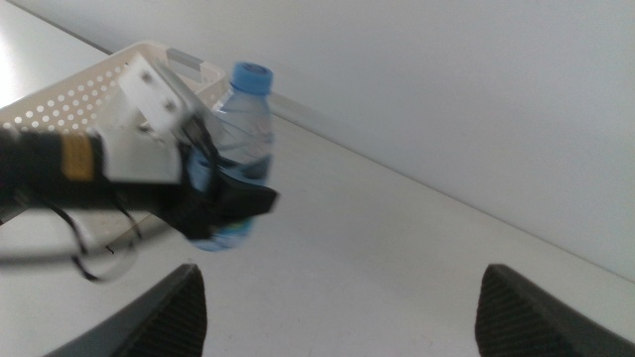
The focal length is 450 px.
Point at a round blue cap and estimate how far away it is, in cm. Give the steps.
Location: (252, 77)
Edges: (232, 73), (270, 83)
Size in pixels = √((270 − 232)² + (83 − 73)²) = 39 px
Real size ≈ 3.0 cm
Depth = focal length × real size / size in pixels = 450 × 3.0 / 39 = 34.6 cm
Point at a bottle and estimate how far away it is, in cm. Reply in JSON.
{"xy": [243, 144], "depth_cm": 33.6}
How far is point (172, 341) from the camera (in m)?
0.10
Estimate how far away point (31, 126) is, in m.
0.60
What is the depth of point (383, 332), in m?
0.50
